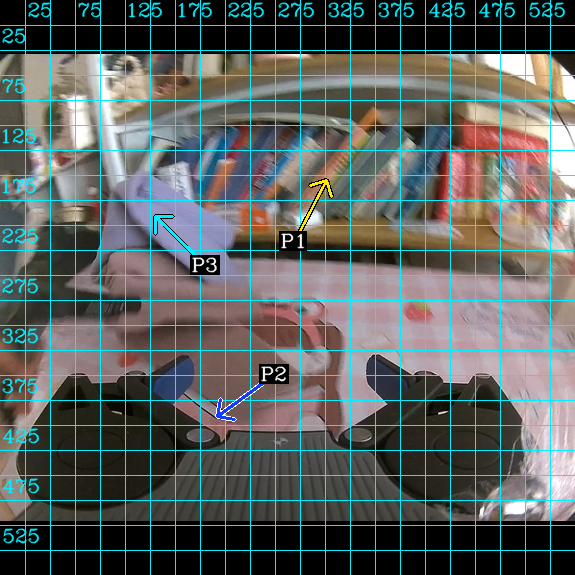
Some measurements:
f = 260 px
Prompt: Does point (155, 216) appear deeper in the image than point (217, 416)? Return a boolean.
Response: true

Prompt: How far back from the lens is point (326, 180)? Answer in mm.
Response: 444

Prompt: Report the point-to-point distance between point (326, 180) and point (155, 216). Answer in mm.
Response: 299

